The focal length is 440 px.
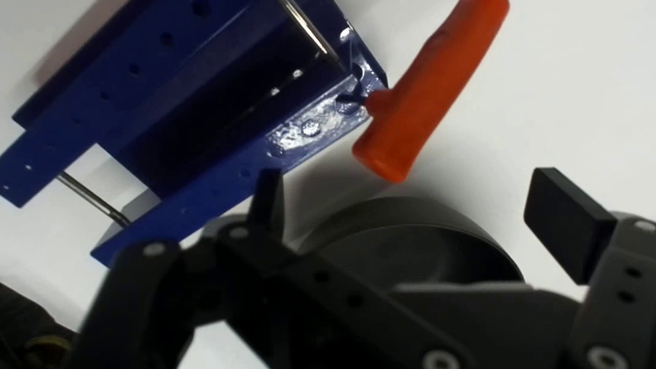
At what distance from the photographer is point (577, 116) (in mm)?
261

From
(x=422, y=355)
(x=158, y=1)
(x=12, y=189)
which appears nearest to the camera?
(x=422, y=355)

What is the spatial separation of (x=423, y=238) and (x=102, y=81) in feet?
0.729

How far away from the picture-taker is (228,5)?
145 mm

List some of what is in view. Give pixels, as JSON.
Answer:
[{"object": "wrench", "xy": [434, 82]}, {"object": "blue rack", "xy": [199, 94]}]

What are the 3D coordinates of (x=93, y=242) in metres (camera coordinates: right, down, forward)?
(-0.172, 0.042, 0.328)

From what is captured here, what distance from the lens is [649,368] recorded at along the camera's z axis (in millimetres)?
72

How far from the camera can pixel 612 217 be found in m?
0.127

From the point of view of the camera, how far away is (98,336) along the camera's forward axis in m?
0.080

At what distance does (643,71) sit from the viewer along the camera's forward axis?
245 mm

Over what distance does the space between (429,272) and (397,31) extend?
178 mm

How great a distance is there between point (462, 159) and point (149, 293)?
0.227 metres

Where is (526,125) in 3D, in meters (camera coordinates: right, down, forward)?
(0.120, -0.036, 0.265)

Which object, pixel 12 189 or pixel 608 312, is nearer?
pixel 608 312

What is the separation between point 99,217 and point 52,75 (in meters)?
0.102

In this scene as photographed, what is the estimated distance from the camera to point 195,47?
0.513 ft

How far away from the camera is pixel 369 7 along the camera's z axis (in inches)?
9.36

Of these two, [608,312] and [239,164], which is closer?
[608,312]
